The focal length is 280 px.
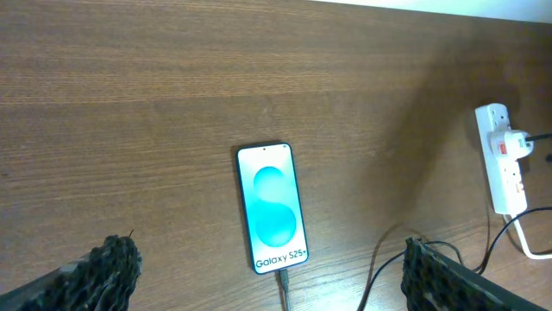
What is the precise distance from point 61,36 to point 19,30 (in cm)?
3.6

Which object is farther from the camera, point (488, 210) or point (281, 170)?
point (488, 210)

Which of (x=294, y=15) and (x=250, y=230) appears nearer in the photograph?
(x=250, y=230)

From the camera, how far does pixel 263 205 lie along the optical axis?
357 mm

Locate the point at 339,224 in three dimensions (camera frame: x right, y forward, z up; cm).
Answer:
(9.1, 40.3, -9.8)

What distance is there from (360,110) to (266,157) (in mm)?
183

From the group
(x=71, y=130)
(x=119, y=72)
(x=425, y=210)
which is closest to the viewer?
(x=71, y=130)

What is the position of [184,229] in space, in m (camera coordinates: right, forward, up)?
(-0.108, 0.328, -0.086)

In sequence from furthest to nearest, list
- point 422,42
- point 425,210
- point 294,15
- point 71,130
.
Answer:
point 422,42
point 425,210
point 294,15
point 71,130

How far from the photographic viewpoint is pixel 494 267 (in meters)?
0.506

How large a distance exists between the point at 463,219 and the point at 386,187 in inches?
7.05

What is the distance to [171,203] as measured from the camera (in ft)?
1.071

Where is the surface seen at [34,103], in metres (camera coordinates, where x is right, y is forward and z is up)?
(-0.254, 0.292, 0.056)

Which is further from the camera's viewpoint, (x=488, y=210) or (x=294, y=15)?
(x=488, y=210)

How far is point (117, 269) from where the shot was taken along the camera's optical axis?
0.082 metres

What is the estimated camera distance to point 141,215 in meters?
0.314

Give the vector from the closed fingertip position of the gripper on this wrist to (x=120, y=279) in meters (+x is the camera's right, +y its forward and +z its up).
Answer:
(-0.046, -0.011, -0.004)

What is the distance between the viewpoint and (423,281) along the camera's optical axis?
0.283 ft

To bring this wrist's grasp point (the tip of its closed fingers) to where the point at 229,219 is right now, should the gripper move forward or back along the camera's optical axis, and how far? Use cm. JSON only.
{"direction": "forward", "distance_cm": 25.3}

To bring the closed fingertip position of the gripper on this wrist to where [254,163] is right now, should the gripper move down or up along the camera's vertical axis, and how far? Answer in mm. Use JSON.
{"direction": "up", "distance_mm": 24}

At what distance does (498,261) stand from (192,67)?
0.621 meters

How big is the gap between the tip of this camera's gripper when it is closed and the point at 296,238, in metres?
0.281

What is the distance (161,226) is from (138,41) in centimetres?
22.3

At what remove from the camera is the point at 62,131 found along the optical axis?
297mm

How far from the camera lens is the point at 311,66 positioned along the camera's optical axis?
422mm

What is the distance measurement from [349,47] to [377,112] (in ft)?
0.374

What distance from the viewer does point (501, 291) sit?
63mm
